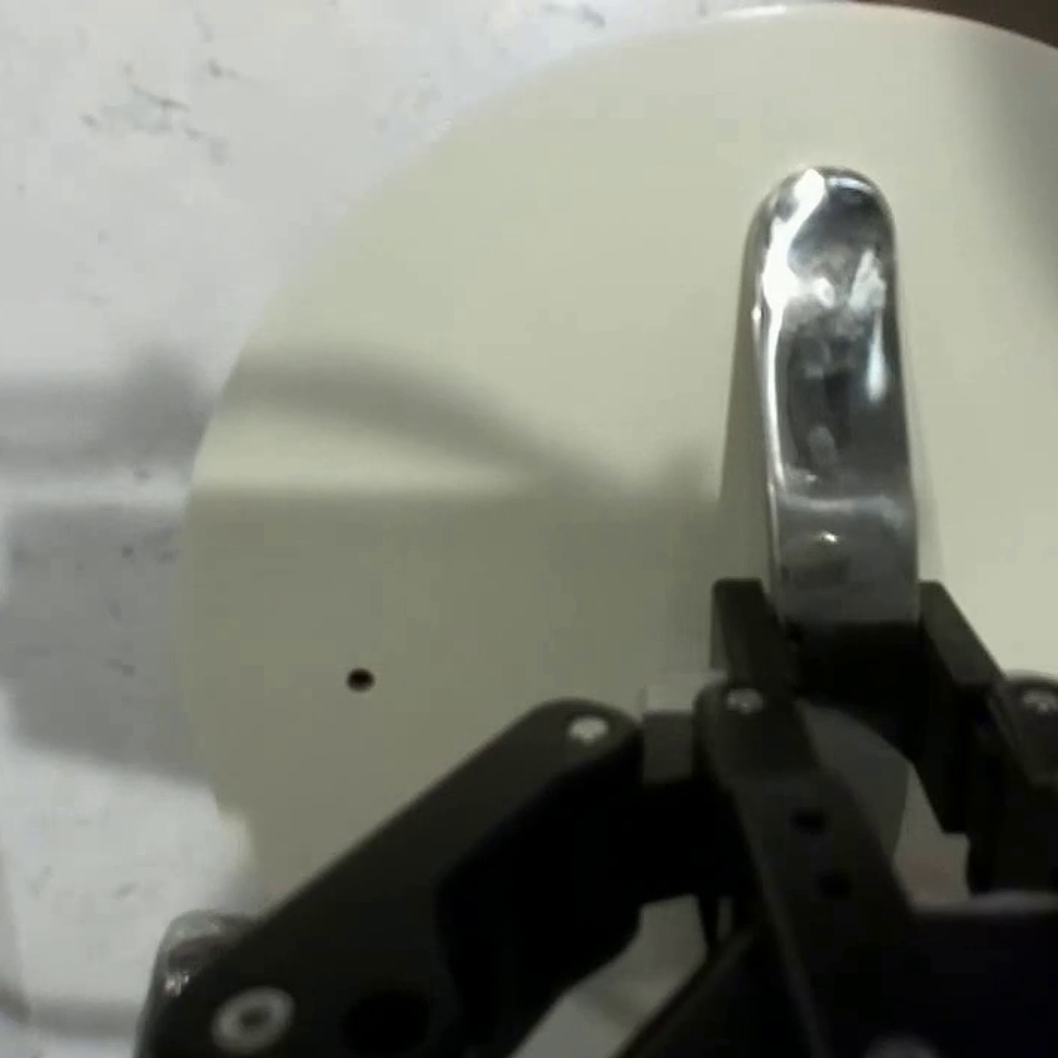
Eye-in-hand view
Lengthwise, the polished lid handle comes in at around 2.5 in.
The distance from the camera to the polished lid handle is 6.0 in.
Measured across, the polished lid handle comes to 0.8 in.
